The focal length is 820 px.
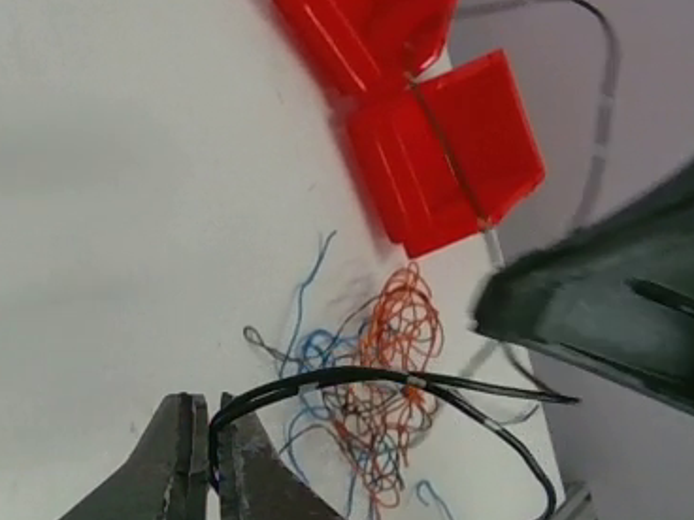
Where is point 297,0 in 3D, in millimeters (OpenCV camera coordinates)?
(-38, -181, 588)

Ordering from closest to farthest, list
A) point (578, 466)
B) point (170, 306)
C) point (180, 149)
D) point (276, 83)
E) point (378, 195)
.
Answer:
point (170, 306) < point (180, 149) < point (276, 83) < point (378, 195) < point (578, 466)

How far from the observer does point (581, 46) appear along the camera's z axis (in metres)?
0.813

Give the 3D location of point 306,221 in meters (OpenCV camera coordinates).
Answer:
(-0.031, -0.027, 0.583)

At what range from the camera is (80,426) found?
0.393 m

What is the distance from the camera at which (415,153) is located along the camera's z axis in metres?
0.725

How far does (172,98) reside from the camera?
500 millimetres

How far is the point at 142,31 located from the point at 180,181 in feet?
0.309

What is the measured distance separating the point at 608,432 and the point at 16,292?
0.662 meters

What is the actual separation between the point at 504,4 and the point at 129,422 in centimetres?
60.0

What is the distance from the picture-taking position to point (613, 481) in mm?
875

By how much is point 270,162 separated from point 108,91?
0.138 m

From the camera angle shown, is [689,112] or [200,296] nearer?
[200,296]

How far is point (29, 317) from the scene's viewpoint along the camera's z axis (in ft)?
1.258

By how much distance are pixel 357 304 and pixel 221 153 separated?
16.0 centimetres

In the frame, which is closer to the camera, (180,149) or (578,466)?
(180,149)

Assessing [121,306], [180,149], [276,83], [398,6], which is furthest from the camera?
[398,6]

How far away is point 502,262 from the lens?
827 millimetres

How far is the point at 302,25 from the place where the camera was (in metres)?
0.600

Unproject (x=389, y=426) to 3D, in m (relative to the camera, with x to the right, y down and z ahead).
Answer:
(0.029, 0.123, 0.606)

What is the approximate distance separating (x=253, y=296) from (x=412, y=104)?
201mm

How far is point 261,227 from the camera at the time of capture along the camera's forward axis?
0.543 m
